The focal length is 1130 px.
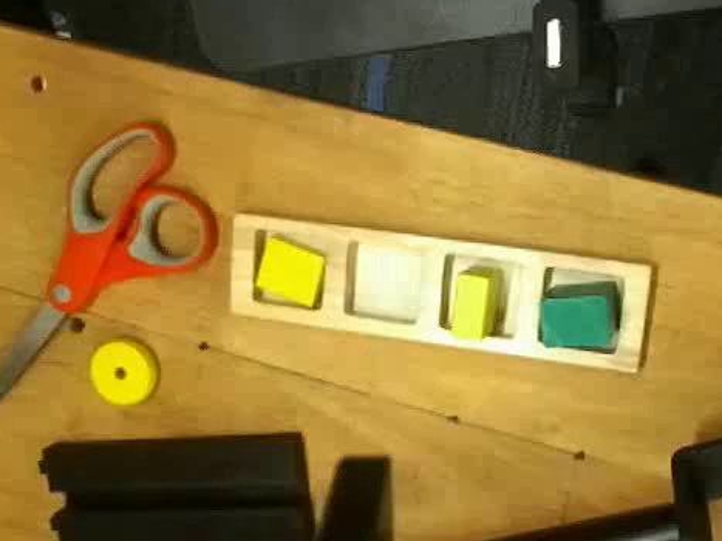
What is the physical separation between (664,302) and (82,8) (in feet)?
3.566

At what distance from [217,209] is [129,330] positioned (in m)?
0.090

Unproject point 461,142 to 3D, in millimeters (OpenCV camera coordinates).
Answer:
(49, -61, 549)

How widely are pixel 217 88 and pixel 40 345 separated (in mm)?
170

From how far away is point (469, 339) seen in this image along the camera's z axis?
0.552 meters

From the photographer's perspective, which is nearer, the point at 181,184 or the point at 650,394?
the point at 650,394

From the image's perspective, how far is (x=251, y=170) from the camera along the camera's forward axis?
586mm

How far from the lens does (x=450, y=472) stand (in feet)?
1.926

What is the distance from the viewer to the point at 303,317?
22.99 inches

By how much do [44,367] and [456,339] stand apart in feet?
0.781

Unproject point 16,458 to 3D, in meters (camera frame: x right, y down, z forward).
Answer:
(-0.194, 0.108, 0.666)

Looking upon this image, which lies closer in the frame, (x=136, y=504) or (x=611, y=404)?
(x=611, y=404)

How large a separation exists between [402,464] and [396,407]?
3.1 centimetres

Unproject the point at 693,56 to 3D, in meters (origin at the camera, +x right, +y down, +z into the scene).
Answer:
(0.368, -0.237, 1.244)

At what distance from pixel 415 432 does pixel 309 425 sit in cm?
5.8

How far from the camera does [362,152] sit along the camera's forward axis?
1.853 feet

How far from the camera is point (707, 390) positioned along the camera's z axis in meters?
0.535

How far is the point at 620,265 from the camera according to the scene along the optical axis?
20.69 inches

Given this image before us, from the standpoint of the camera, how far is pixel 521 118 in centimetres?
131.5

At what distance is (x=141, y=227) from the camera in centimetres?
59.2

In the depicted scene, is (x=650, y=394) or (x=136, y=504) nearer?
(x=650, y=394)
